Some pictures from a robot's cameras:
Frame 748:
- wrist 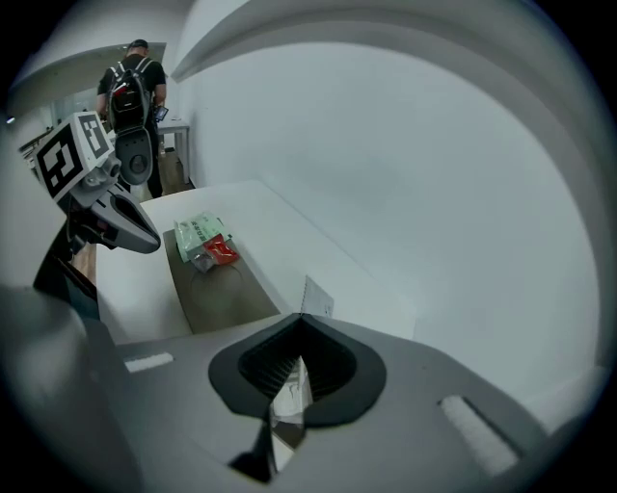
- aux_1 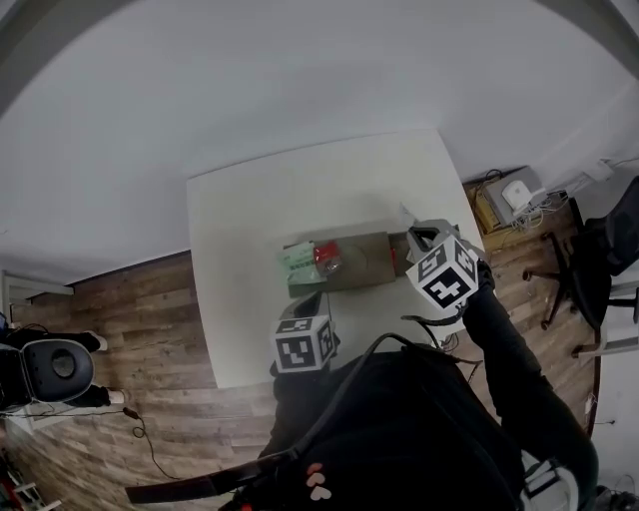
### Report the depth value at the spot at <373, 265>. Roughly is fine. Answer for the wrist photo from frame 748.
about 16in

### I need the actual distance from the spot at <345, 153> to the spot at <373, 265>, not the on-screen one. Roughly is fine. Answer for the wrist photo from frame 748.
about 13in

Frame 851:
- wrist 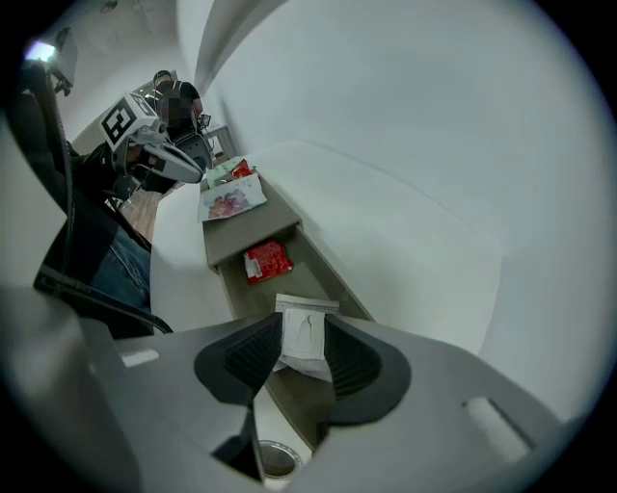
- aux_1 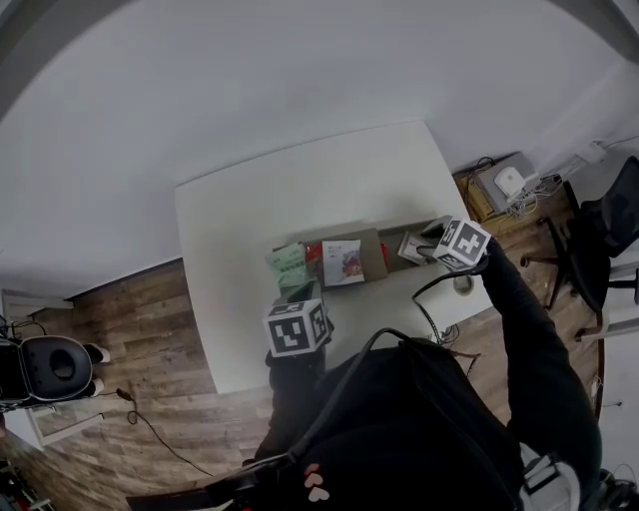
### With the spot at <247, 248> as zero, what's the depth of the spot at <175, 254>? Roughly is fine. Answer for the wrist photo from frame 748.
about -6in

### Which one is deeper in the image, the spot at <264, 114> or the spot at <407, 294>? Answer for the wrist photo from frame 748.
the spot at <264, 114>

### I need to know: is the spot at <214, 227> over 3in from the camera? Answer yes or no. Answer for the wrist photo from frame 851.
yes

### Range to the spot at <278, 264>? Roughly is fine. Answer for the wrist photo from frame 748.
about 13in

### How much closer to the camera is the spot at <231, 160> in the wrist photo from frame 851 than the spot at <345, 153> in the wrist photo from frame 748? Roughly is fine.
3in

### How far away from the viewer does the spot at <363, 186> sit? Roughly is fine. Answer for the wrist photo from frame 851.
about 12in

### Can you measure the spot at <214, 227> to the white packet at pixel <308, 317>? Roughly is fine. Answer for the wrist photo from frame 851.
about 6in

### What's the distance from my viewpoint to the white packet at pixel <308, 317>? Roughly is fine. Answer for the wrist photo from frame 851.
about 6in

